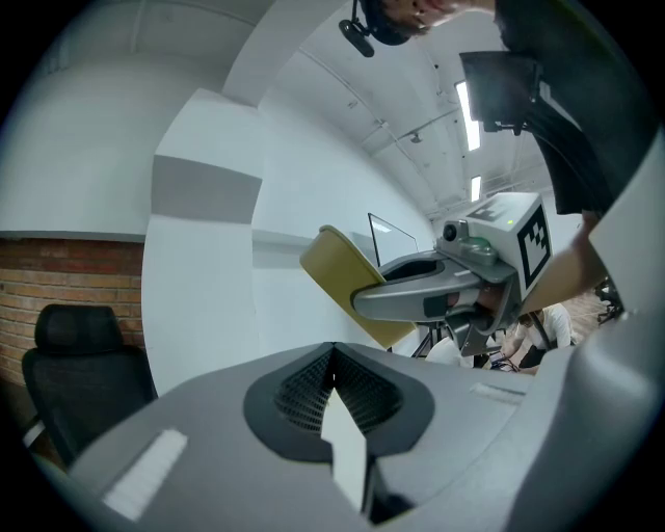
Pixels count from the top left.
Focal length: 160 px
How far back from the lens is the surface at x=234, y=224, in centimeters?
Looks like 57 cm.
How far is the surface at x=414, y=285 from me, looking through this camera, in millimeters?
Roughly 110 mm.
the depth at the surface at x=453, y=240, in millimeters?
I'd estimate 132 mm.
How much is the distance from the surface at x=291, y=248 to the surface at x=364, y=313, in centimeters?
86 cm
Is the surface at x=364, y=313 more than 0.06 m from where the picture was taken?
yep
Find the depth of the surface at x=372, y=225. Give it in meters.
Roughly 1.14 m.
